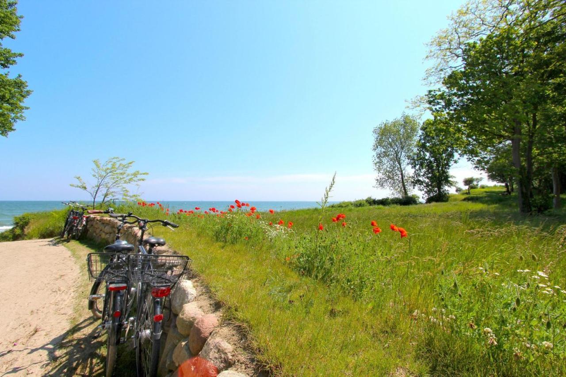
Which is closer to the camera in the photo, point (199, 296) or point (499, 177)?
point (199, 296)

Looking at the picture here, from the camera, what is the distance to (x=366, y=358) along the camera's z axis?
5.85 ft

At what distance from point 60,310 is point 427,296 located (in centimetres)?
558

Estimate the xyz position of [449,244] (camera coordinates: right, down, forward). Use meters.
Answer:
(2.51, 0.85, 3.81)

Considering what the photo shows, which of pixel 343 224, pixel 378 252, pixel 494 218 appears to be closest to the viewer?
pixel 378 252

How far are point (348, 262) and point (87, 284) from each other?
5196 millimetres

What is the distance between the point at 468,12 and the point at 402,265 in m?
16.5

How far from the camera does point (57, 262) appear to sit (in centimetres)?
655

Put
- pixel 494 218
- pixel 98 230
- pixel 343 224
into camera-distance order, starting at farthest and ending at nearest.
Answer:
pixel 98 230 → pixel 494 218 → pixel 343 224

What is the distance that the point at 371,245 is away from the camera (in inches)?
156

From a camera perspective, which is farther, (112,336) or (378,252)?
(378,252)

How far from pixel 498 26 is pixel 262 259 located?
54.5ft

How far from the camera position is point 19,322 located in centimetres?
393

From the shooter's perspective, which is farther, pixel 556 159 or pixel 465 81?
pixel 556 159

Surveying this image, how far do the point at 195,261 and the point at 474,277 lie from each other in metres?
3.47

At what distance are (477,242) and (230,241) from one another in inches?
176

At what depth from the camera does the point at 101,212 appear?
11.5ft

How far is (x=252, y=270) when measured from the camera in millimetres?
3416

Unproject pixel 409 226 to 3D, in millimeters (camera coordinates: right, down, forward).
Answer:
(3192, 950, 6379)

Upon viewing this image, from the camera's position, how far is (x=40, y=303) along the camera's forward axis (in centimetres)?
449

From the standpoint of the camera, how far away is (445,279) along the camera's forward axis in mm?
2777

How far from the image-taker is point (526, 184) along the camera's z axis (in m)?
10.7

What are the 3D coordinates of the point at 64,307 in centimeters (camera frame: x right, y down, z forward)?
(-376, 205, 434)
